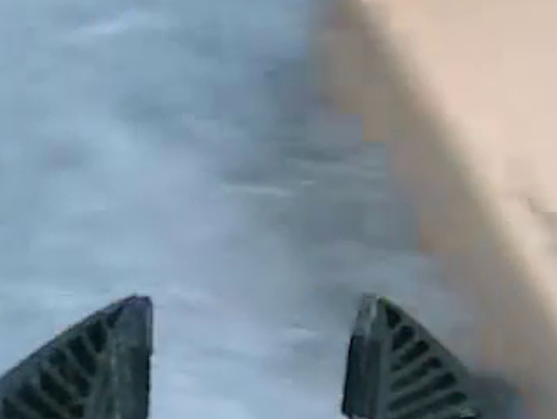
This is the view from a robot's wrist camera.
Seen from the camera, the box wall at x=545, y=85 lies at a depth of 19.5cm.
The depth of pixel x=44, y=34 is 18.2cm.
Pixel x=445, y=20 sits 19.2cm from the camera.
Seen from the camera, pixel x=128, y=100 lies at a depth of 18.5cm.
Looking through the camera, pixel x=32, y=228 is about 18.2cm away.
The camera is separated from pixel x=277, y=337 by 18.9cm.
